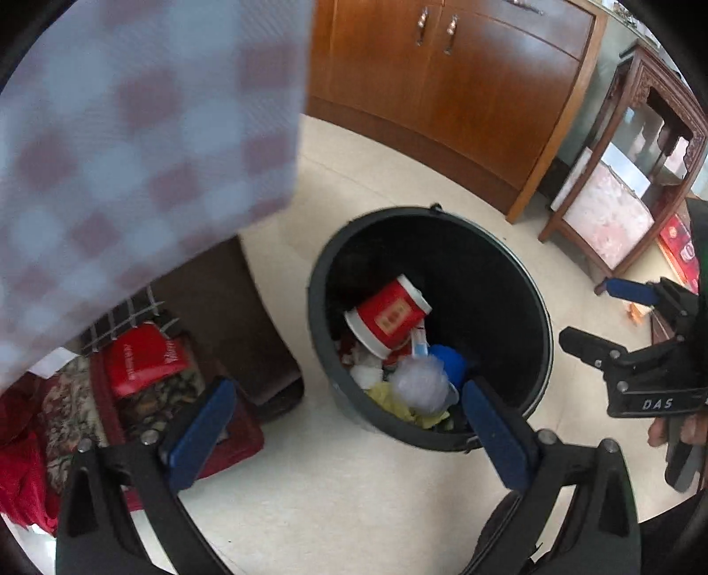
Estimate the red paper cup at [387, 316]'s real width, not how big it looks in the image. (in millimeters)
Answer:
Maybe 85 mm.
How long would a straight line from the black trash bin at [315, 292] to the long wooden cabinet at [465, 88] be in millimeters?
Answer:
It's about 726 mm.
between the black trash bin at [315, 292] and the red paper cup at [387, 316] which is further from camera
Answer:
It's the red paper cup.
